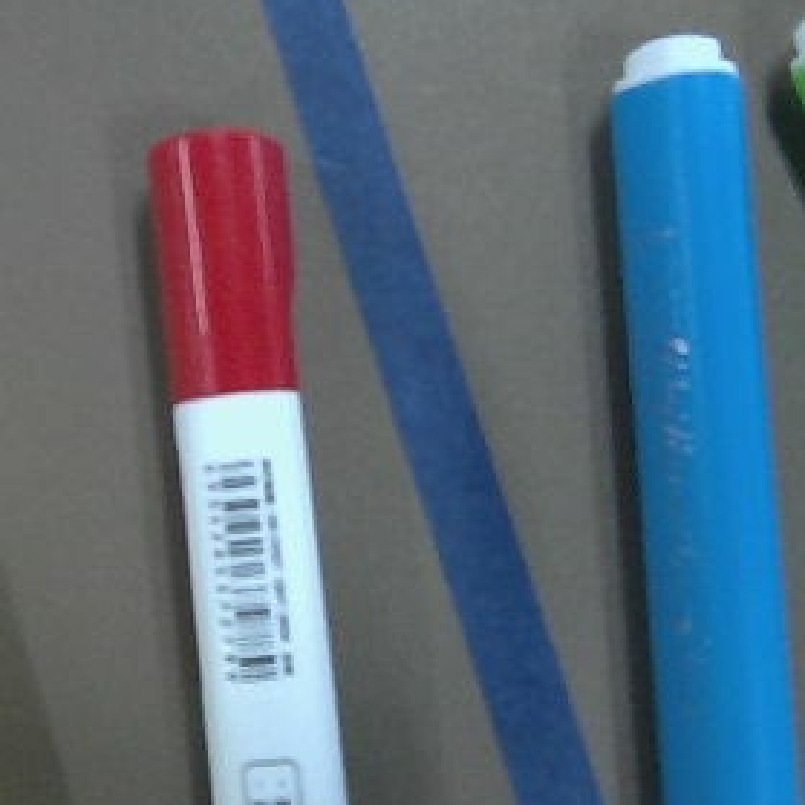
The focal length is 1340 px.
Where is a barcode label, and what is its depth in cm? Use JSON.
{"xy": [240, 486], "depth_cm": 15.0}
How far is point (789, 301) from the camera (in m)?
0.169
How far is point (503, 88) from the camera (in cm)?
17.2
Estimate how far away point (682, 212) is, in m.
0.157
